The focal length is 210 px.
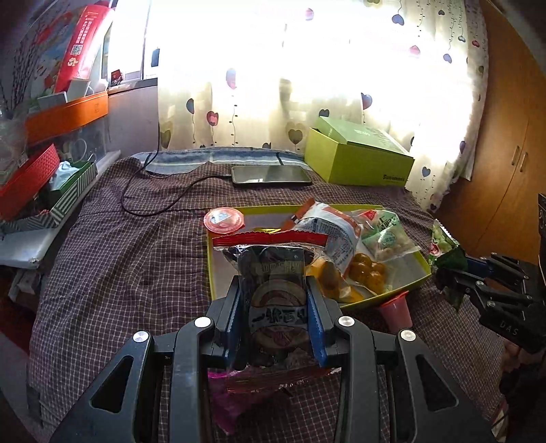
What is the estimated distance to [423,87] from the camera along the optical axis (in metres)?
0.52

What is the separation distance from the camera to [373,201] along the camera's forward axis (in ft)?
1.34

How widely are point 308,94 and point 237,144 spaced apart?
27.9 cm

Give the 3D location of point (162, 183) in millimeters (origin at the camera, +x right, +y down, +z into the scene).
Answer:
(-205, -85, 352)

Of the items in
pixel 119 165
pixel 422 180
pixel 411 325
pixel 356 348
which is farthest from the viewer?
pixel 422 180

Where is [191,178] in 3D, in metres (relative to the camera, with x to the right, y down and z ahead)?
(-0.150, -0.095, 0.368)

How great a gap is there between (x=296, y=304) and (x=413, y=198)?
21.39 inches

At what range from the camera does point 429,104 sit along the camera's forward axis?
554mm

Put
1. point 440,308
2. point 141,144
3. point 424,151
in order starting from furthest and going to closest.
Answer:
point 424,151 → point 141,144 → point 440,308

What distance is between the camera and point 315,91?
544 millimetres

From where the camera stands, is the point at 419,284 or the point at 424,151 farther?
the point at 424,151

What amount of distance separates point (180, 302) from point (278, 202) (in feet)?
0.75

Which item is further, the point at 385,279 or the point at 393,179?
the point at 393,179

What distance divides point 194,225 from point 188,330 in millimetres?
226

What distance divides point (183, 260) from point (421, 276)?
1.069ft

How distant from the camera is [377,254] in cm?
24.5

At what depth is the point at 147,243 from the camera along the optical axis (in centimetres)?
24.4

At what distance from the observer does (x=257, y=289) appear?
0.10 meters

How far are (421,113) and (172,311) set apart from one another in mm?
968

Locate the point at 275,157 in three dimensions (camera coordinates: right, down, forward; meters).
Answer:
(0.011, -0.182, 0.514)

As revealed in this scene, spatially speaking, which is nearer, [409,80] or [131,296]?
[131,296]

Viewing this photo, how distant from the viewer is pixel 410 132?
620 mm

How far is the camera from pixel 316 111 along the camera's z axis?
0.58 m
